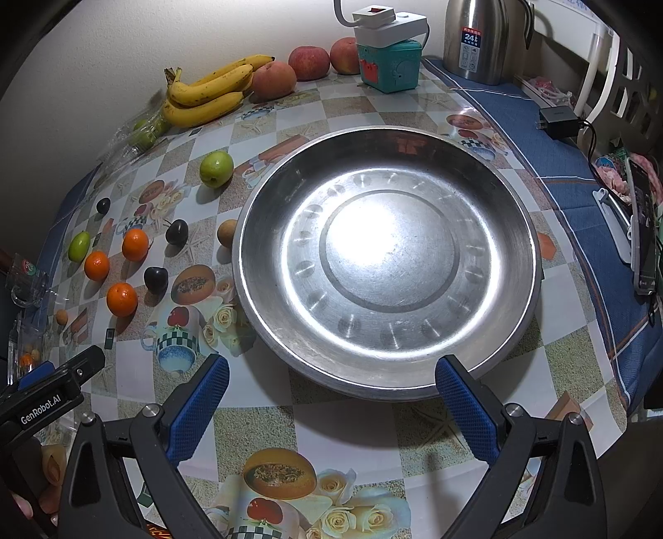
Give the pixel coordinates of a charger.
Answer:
(557,122)

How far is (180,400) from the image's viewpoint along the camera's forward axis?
0.233ft

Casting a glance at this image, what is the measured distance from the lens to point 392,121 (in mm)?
260

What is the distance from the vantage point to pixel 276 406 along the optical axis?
16.3cm

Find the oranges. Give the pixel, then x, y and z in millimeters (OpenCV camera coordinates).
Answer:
(121, 299), at (-209, 14, 192)

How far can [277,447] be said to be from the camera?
5.86 inches

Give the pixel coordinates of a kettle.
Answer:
(476, 40)

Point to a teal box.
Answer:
(389, 66)

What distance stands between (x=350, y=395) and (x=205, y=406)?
0.080m

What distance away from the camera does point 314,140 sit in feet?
0.703

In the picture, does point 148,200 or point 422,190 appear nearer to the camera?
point 422,190

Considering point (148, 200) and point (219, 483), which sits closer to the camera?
point (219, 483)

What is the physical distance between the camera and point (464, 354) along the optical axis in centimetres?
14.6

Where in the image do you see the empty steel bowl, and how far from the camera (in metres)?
[265,299], 0.172 metres

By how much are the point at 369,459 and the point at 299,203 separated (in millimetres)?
214

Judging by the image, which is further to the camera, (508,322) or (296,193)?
(296,193)

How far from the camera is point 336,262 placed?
19.9 cm

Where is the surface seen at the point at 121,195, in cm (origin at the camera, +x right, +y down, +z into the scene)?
(-36.1, -15.5, 30.8)

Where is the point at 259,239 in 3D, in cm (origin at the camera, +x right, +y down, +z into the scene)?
(-5.6, -3.6, 19.5)

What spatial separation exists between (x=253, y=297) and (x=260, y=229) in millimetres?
62

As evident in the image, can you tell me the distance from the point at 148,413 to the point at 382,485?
14.5 cm

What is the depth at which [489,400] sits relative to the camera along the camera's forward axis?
69mm
